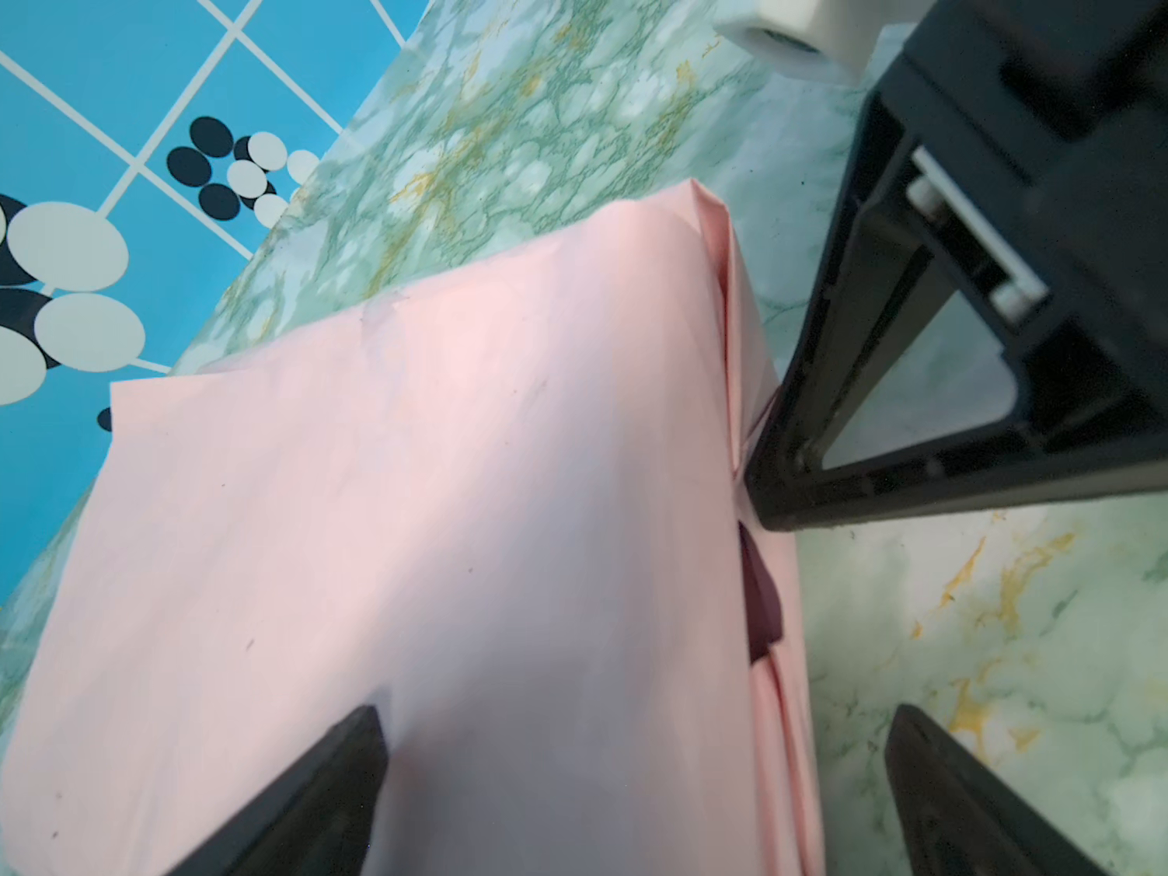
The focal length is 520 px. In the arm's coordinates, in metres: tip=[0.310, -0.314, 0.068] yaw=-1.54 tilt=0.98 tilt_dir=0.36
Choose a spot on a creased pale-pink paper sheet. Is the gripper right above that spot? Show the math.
Creased pale-pink paper sheet: at (426, 516)
Going straight down, the gripper lands at: (627, 734)
Error right in the image ≈ -0.046 m
Error up in the image ≈ 0.042 m
Image right, in the arm's axes = (cos(yaw), sin(yaw)) = (cos(-1.54), sin(-1.54)) = (0.031, -1.000)
Image up, in the arm's axes = (-sin(yaw), cos(yaw)) = (1.000, 0.031)
Move = error right * image right + error up * image up = -0.046 * (0.031, -1.000) + 0.042 * (1.000, 0.031) = (0.041, 0.047) m
Goal = tip + move = (0.310, -0.314) + (0.041, 0.047) = (0.351, -0.267) m
Length of the move = sqrt(0.041^2 + 0.047^2) = 0.062 m
Lined up (within 0.02 m)? 0.062 >= 0.02, so no
